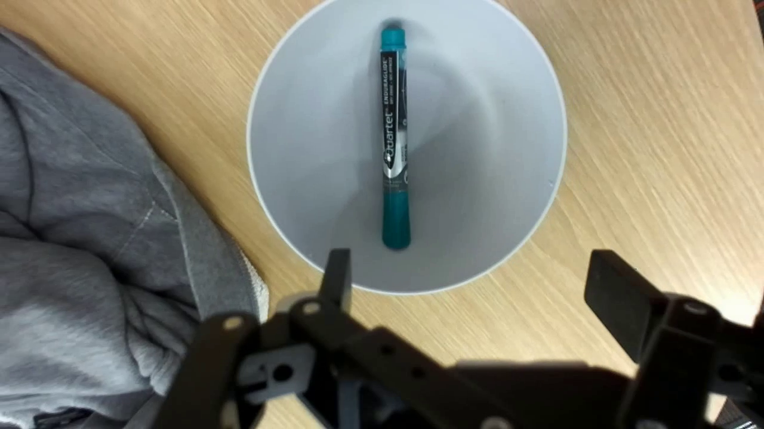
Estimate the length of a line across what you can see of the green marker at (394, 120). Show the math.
Real size ≈ 13.4 cm
Opposite edges: (394, 27), (396, 249)
Size in pixels = √((396 - 394)² + (249 - 27)²) = 222 px
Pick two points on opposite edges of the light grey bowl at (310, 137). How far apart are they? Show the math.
Real size ≈ 17.0 cm
Opposite edges: (247, 147), (566, 147)
Size in pixels = 566 - 247 = 319 px
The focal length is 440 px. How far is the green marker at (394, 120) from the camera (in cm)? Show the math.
Depth = focal length × real size / size in pixels = 440 × 13.4 / 222 = 26.6 cm
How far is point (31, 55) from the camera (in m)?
0.266
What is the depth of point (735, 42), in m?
0.269
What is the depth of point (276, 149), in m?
0.253
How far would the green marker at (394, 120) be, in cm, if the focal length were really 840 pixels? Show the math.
Depth = focal length × real size / size in pixels = 840 × 13.4 / 222 = 50.7 cm
